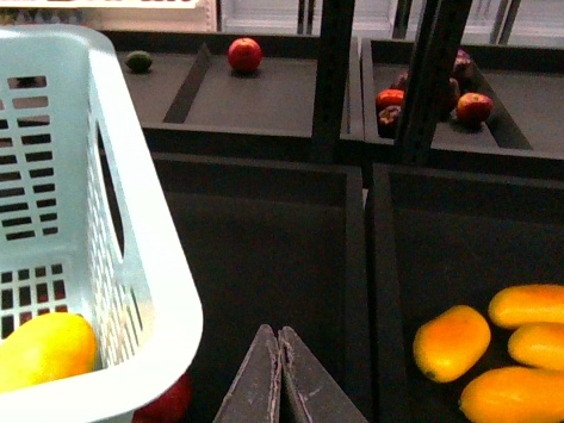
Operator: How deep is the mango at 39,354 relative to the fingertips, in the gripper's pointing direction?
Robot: Around 0.141 m to go.
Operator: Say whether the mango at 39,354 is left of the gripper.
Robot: Yes
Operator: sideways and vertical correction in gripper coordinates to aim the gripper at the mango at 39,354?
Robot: You'd move 0.130 m to the left and 0.140 m down.
